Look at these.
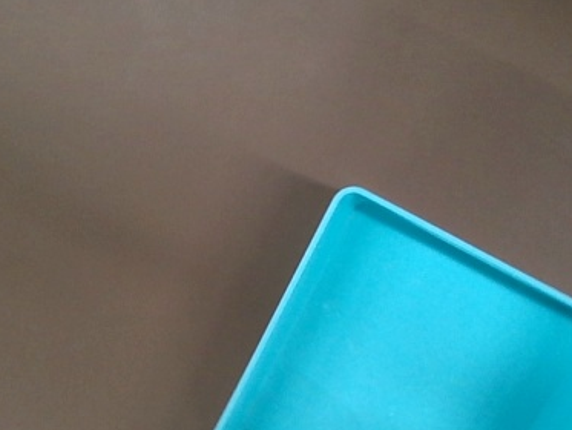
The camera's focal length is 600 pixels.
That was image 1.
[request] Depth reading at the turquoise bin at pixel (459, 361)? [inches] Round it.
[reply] about 19 in
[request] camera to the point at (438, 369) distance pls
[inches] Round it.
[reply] about 19 in
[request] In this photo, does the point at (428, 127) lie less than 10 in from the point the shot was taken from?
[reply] nope
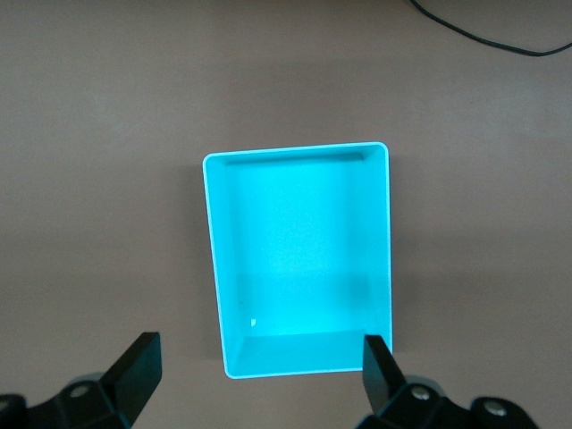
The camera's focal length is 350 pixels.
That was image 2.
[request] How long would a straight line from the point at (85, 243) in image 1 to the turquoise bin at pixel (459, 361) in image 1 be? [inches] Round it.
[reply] about 14 in
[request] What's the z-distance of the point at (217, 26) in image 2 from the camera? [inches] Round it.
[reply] about 20 in
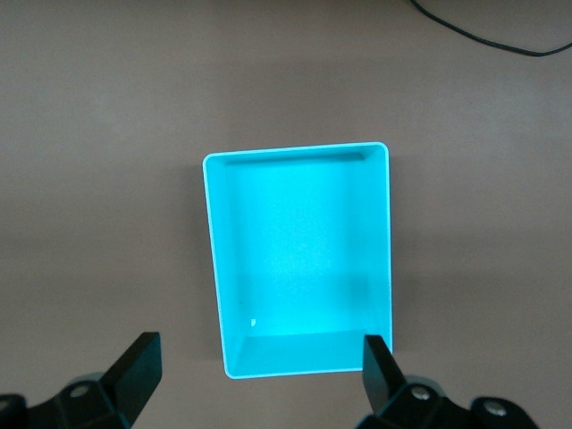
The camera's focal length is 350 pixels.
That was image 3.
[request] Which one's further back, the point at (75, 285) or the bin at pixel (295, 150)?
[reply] the point at (75, 285)
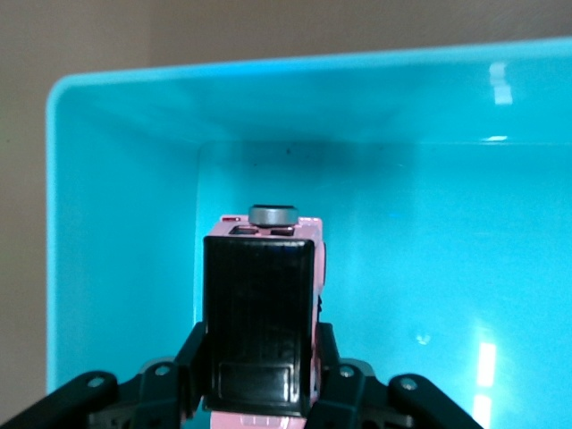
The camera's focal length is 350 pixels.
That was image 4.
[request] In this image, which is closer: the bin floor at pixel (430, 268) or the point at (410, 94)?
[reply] the point at (410, 94)
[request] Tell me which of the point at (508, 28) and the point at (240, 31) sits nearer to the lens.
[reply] the point at (508, 28)
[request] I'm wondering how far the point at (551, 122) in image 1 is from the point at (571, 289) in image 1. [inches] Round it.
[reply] about 5 in
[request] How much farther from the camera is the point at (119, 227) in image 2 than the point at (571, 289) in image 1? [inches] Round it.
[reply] 4 in
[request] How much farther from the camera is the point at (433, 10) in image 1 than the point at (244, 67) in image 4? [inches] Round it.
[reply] 14 in
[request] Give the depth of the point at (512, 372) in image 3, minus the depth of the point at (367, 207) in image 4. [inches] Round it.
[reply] 16 in
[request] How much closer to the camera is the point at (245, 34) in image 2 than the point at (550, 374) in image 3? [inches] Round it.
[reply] 3 in
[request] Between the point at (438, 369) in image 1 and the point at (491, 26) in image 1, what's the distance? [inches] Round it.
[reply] about 11 in
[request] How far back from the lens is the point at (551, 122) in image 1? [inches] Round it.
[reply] about 18 in
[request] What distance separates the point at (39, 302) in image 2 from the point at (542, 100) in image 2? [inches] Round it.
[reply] about 35 in
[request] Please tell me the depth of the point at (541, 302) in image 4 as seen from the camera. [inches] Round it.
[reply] about 7 in
